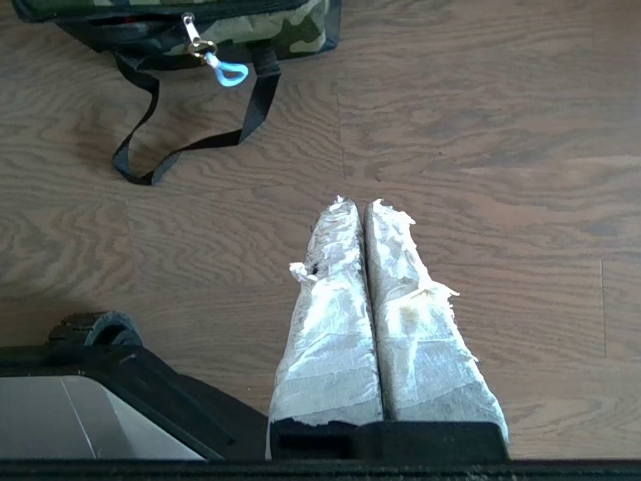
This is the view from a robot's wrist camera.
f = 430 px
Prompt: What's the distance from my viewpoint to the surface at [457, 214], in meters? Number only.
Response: 0.551

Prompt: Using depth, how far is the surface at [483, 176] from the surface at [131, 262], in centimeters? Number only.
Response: 48.3

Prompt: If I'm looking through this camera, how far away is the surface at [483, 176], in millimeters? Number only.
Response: 545

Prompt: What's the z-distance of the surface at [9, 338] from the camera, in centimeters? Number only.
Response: 61.9

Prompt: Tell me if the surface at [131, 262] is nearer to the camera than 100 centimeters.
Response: yes

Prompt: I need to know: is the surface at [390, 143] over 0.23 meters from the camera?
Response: yes

